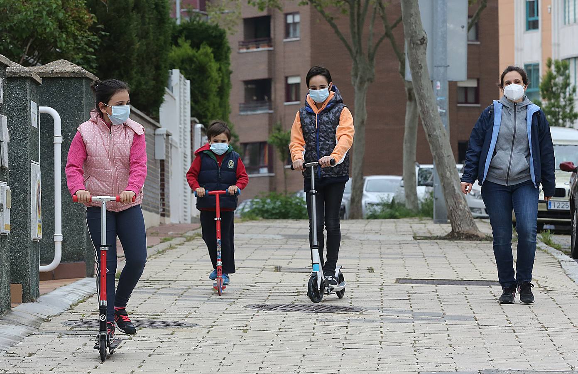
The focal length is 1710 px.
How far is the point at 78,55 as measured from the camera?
2442cm

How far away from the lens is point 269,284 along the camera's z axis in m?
16.5

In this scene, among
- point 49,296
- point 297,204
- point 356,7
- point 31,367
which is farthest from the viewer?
point 356,7

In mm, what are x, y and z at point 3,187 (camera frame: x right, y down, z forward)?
(-2031, 1, 12160)

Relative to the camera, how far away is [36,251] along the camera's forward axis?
14.1 meters

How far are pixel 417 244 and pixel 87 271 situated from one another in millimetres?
8817

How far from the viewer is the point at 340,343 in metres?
10.9

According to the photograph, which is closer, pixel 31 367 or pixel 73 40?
pixel 31 367

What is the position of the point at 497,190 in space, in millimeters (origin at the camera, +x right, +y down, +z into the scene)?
(1780, 34, 14603)

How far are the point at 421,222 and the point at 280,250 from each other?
48.3ft

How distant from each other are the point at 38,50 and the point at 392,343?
1390 cm

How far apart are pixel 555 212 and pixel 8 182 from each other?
61.4 ft

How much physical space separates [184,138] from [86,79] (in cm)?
2290

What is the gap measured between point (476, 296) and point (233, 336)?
4.19m

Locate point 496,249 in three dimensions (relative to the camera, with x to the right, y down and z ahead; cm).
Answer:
(179, 54, 1477)

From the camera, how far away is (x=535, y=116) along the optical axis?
14.5m

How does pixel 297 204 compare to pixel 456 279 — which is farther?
pixel 297 204

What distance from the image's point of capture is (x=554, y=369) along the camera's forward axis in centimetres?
958

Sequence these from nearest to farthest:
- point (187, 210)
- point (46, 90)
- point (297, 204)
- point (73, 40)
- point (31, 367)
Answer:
point (31, 367) < point (46, 90) < point (73, 40) < point (187, 210) < point (297, 204)

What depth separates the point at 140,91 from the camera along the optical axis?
97.8ft

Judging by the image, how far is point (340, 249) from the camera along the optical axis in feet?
75.5

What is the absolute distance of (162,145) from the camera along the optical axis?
104 ft

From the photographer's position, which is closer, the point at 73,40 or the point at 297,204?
the point at 73,40
